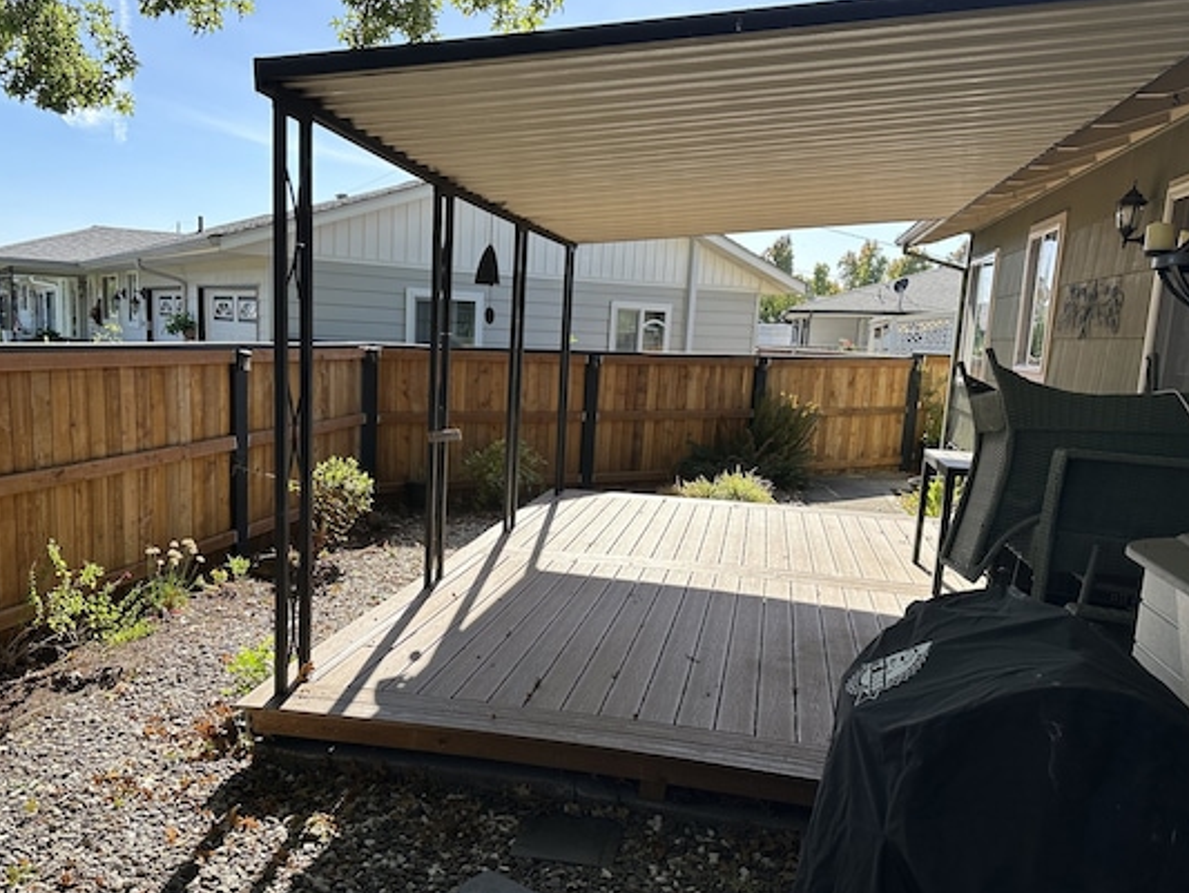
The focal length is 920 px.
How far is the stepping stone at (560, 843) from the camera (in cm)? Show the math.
Opposite edges: (515, 834), (619, 845)
Physical size ≈ 31.1 cm
Size in pixels = √((619 − 515)² + (845 − 834)²) = 105 px
Depth = focal length × physical size ÷ size in pixels = 920 × 31.1 ÷ 105 = 272.5 cm
